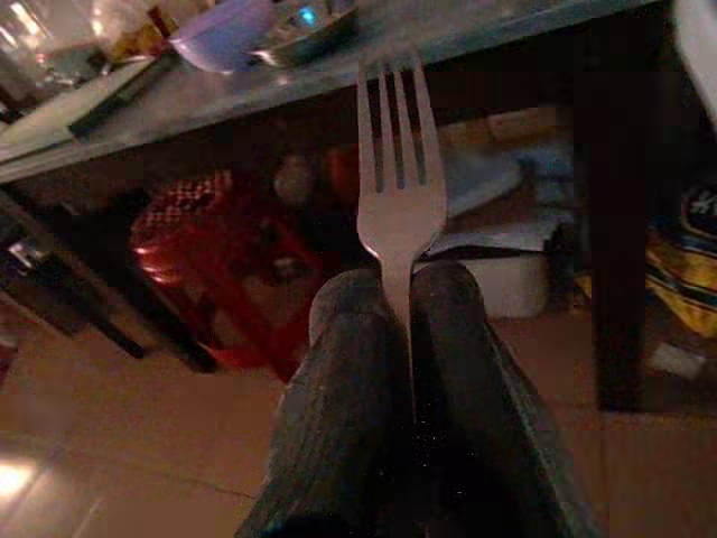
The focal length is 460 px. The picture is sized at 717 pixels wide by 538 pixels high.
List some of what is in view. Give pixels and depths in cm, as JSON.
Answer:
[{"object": "metal fork", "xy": [393, 179], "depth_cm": 11.5}]

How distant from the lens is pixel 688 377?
30.31 inches

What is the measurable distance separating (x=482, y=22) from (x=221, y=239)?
675 millimetres

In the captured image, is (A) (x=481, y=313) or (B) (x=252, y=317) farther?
(B) (x=252, y=317)

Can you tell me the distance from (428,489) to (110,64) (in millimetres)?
986

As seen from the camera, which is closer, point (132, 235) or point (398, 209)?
point (398, 209)

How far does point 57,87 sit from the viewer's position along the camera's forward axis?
91.1 centimetres

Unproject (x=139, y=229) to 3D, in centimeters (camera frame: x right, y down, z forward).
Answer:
(-44.9, -7.0, 92.1)

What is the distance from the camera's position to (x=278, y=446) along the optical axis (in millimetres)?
60

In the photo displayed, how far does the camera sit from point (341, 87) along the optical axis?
40.7cm

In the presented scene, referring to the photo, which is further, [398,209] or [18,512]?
[18,512]

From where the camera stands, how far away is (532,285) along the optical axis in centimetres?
82.9

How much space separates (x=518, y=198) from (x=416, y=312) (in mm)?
848

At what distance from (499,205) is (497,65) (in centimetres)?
54.5

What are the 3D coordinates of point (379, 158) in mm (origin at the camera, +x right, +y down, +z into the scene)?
(5, -29, 125)

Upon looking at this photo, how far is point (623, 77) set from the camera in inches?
13.58

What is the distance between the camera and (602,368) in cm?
67.9

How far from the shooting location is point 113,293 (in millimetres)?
978
